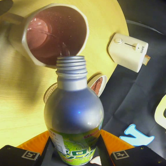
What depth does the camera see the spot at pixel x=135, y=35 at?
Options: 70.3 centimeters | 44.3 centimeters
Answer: 70.3 centimeters
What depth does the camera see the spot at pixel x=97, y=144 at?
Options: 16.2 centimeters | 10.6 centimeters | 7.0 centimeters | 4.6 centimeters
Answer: 10.6 centimeters
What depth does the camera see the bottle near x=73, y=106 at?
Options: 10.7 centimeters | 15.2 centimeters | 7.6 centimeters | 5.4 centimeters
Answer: 7.6 centimeters
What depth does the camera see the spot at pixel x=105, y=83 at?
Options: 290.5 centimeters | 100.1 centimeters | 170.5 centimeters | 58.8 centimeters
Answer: 58.8 centimeters
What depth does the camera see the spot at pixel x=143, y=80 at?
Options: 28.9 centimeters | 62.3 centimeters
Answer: 62.3 centimeters
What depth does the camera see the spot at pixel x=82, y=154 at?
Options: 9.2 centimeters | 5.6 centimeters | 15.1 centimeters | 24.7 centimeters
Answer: 9.2 centimeters
